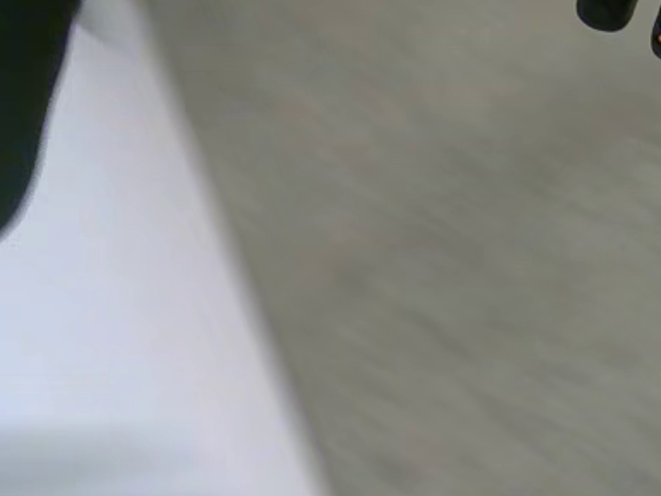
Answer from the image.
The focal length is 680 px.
Range to pixel (258, 33)?
a. 1.52 meters
b. 0.78 meters
Answer: b. 0.78 meters
In this picture, how far from the camera is the grey wall located at (629, 326)?
a. 0.77 meters
b. 0.55 meters
c. 1.08 meters
Answer: b. 0.55 meters
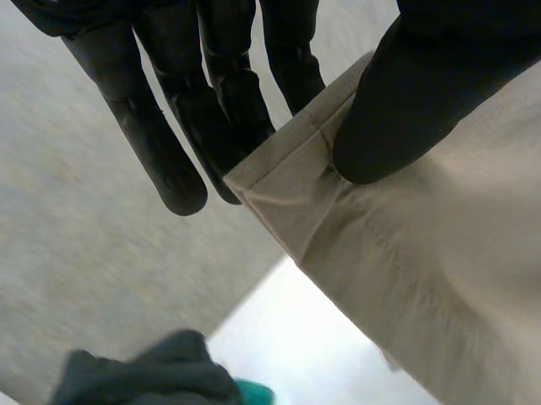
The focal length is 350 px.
Range to pixel (328, 6)?
a. 1.58 meters
b. 0.35 meters
c. 0.75 meters
Answer: c. 0.75 meters
In this picture, how far from the camera is pixel (48, 180)?
a. 0.28 meters
b. 0.59 meters
Answer: b. 0.59 meters
